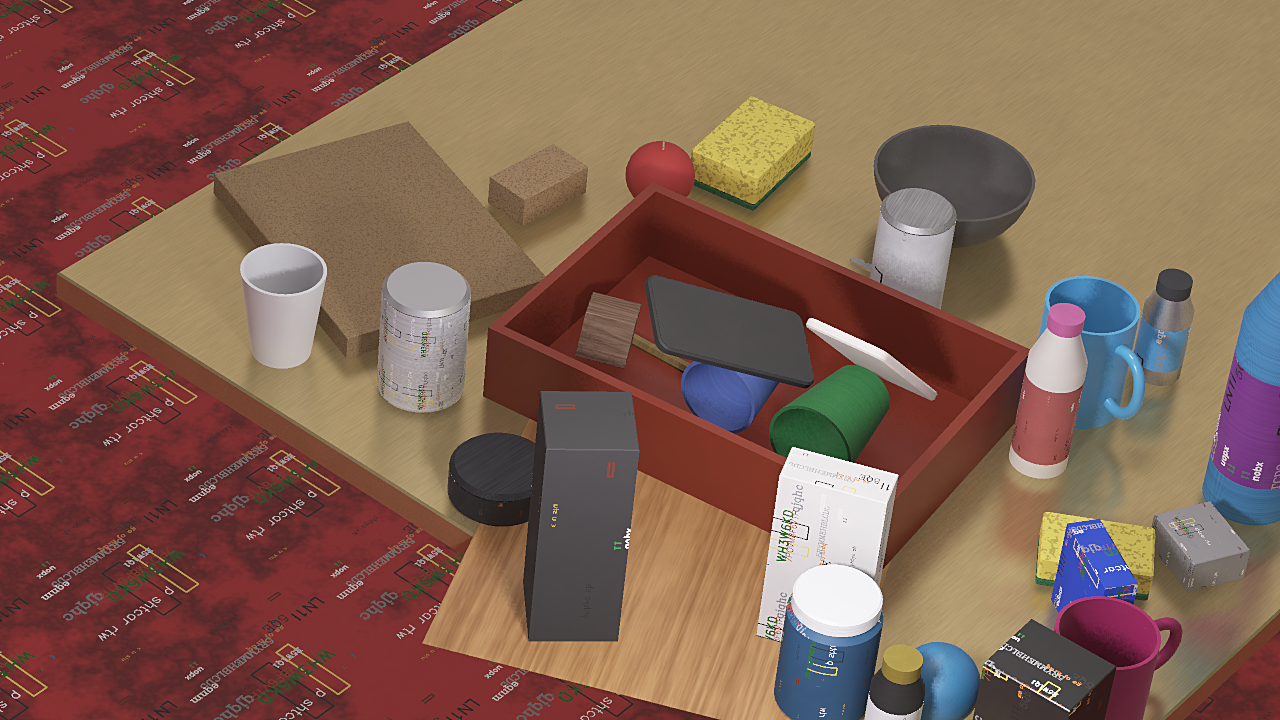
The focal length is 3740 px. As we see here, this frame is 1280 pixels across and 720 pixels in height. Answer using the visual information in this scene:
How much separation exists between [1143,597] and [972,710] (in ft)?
0.75

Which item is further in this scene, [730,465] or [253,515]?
[253,515]

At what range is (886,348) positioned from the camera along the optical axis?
3.23 m

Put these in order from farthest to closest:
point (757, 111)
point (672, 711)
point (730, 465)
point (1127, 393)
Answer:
point (672, 711)
point (757, 111)
point (1127, 393)
point (730, 465)

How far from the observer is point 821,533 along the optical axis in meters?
2.88

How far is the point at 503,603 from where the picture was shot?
9.736ft

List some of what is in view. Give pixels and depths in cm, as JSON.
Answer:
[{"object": "phone", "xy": [871, 358], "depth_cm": 301.3}]

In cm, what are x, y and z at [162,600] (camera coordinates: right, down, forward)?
(-51.9, 26.1, 406.1)

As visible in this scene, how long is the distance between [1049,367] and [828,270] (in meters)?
0.24

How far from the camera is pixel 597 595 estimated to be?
291.0cm

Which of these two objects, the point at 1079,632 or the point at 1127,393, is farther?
the point at 1127,393

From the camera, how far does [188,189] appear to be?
4.64 m

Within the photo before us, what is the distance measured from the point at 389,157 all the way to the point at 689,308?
0.41m

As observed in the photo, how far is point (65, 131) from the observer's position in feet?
15.45

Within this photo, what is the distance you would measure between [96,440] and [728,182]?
113.5cm

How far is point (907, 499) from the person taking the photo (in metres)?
3.02

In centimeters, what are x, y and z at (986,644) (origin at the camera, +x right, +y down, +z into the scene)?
(27.6, 22.7, 297.9)

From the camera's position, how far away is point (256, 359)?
317.6cm
